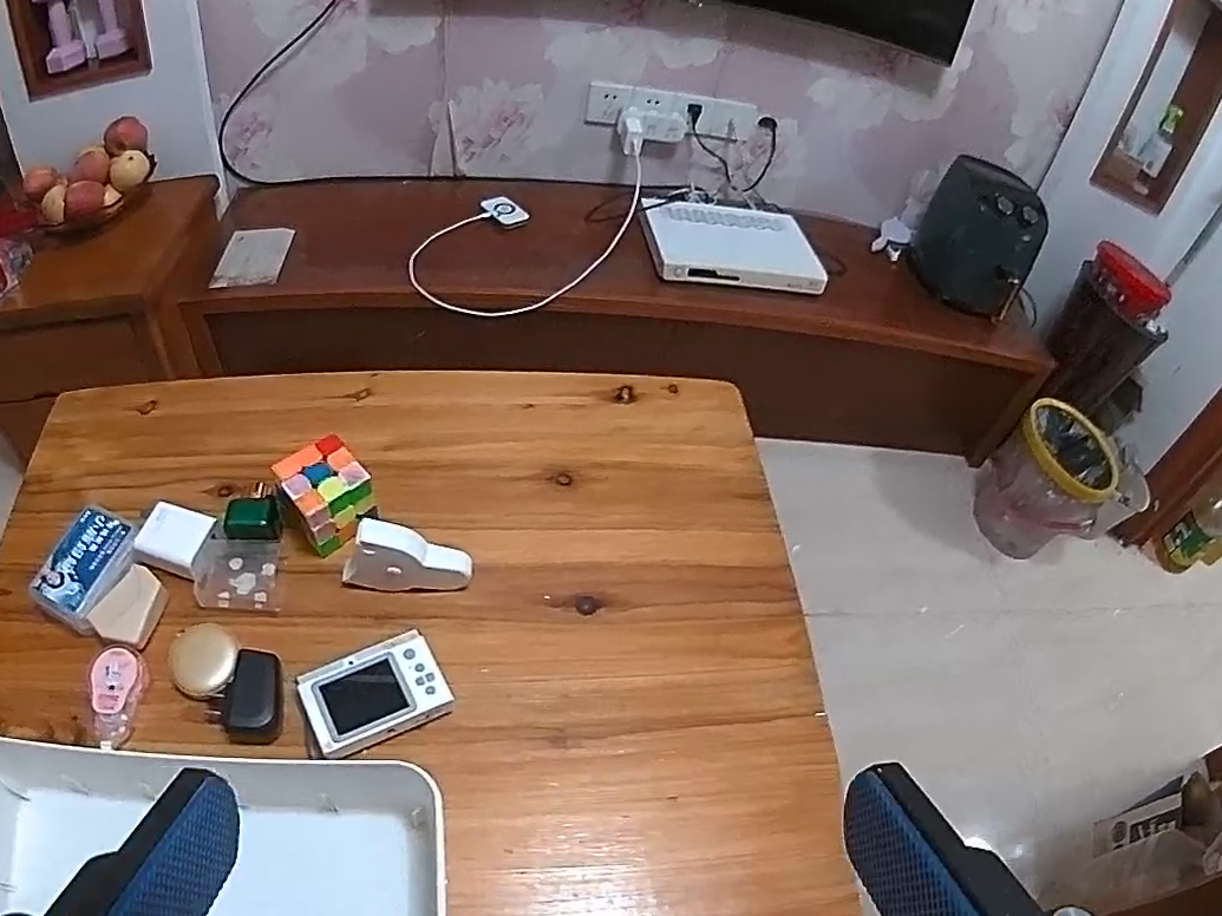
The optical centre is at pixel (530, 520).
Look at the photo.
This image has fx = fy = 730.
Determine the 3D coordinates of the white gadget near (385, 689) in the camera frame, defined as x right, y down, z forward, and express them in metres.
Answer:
-0.097, 0.078, 0.437
